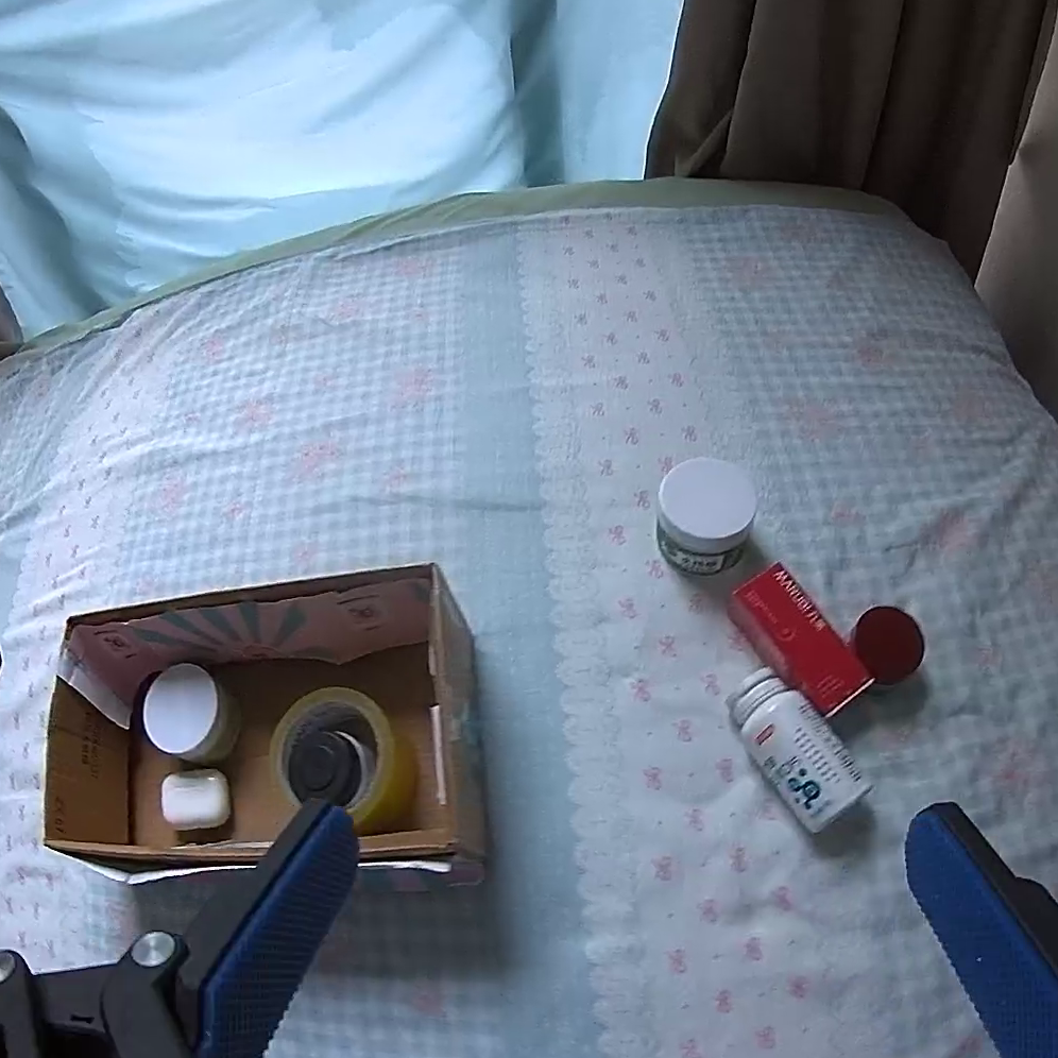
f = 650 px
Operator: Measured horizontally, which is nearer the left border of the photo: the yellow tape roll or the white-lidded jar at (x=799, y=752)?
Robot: the yellow tape roll
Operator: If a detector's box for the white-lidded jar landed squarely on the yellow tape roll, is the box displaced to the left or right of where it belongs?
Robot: left
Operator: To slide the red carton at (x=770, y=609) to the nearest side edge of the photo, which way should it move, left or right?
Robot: right
